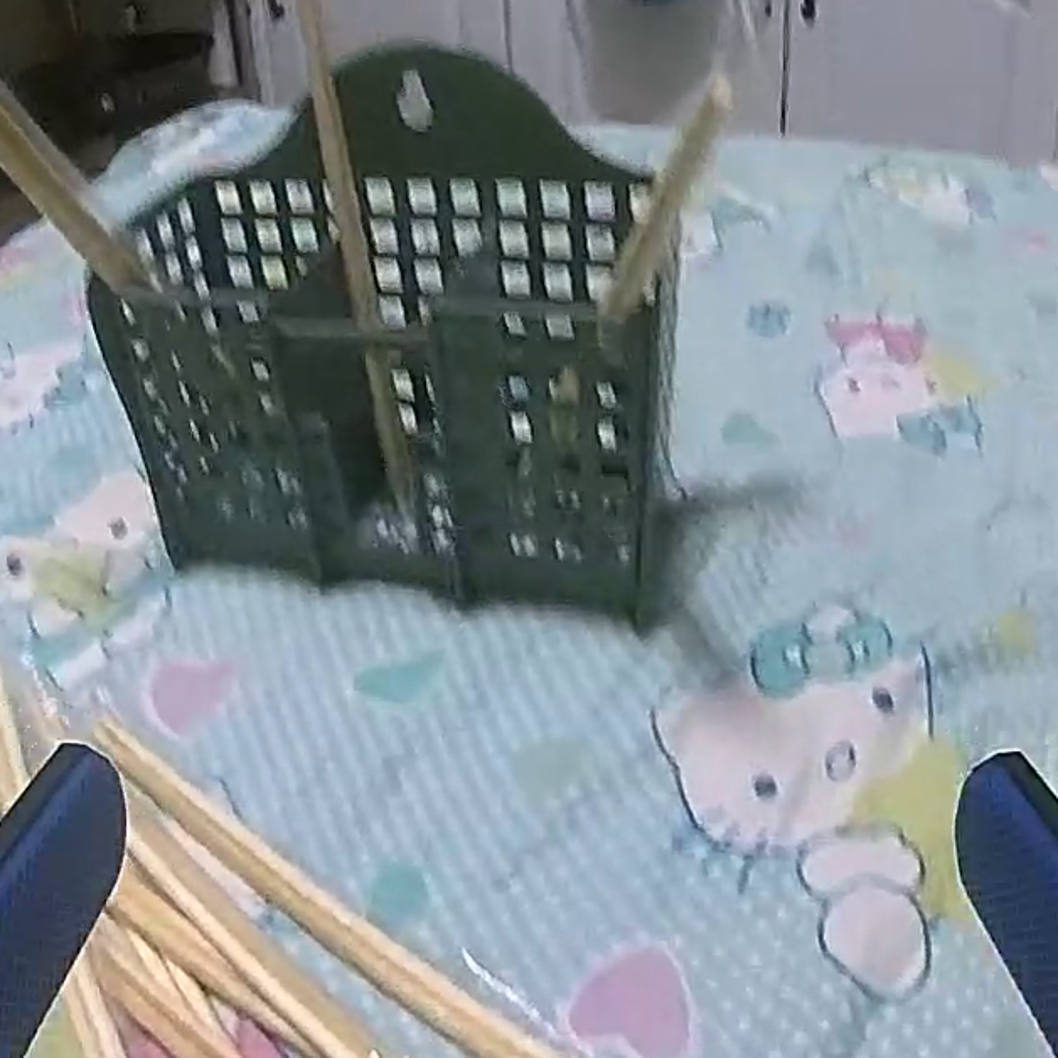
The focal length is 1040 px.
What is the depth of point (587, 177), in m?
0.319
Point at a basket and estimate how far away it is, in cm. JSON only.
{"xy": [534, 408], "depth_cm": 28.9}
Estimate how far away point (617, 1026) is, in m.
0.213
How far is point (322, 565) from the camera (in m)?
0.340
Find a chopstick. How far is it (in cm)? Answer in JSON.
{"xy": [395, 971], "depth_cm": 22.4}
